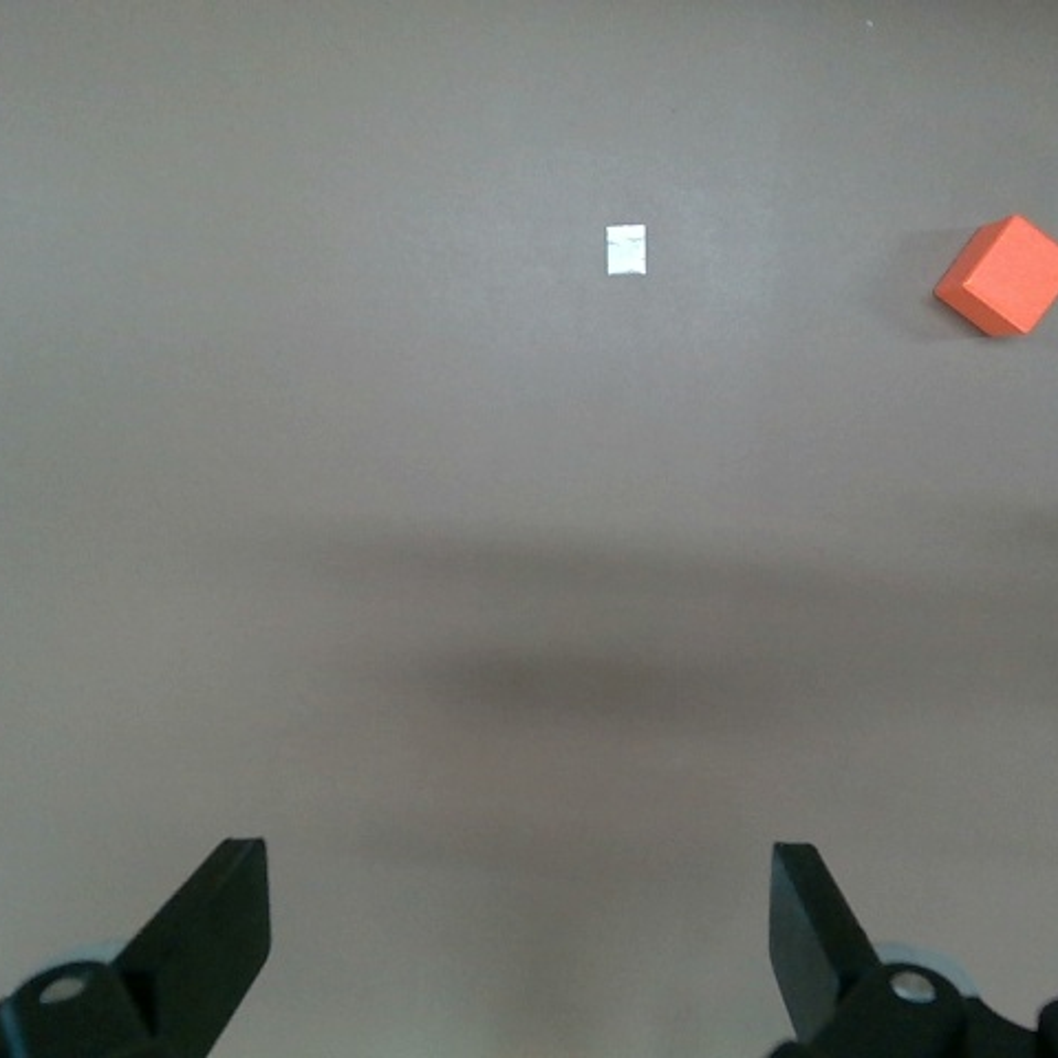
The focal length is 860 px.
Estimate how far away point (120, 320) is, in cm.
55.7
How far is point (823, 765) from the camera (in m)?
0.600
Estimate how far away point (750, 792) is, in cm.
60.7
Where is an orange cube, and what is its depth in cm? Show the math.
Pixel: (1012, 270)
Edges: (966, 246), (1049, 308)
Apparent span = √((1049 - 966)² + (308 - 246)²) = 104 px
Real span ≈ 6.0 cm
Distance = focal length · real span / apparent span = 860 · 6.0 / 104 = 49.6 cm
